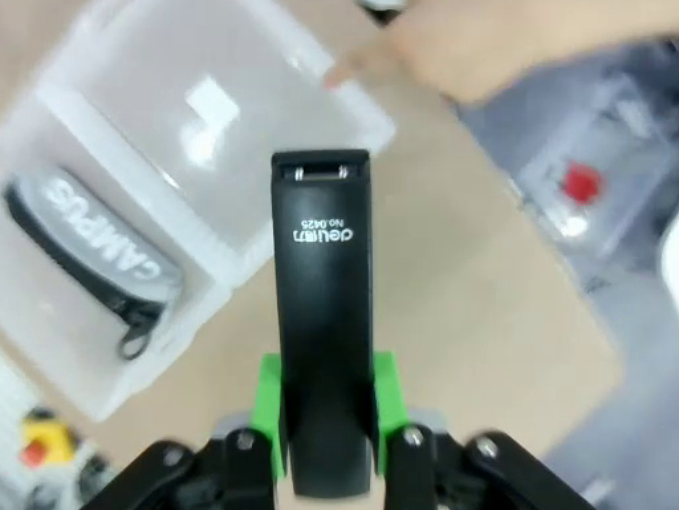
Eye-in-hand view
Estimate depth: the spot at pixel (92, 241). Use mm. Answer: 441 mm
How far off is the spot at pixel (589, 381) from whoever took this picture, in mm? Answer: 610 mm
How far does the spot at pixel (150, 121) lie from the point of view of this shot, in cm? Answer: 46.9 cm
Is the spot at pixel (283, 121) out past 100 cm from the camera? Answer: no
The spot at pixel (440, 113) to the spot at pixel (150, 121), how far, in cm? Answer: 31.4 cm
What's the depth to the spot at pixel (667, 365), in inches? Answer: 69.4 in
